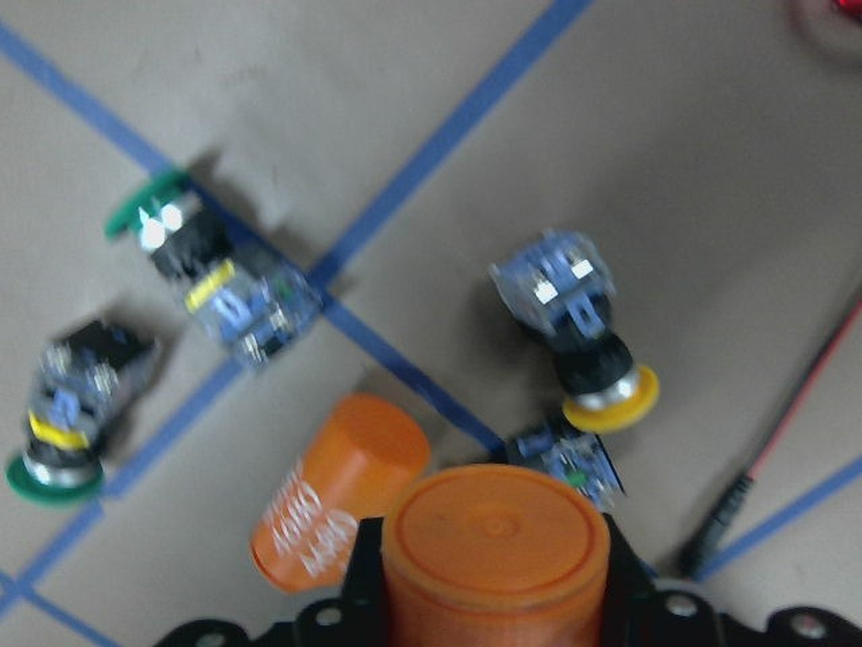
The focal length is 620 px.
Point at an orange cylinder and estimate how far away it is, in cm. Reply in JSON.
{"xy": [494, 549], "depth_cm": 12.2}
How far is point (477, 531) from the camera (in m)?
0.127
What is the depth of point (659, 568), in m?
0.310
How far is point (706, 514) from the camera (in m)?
0.297
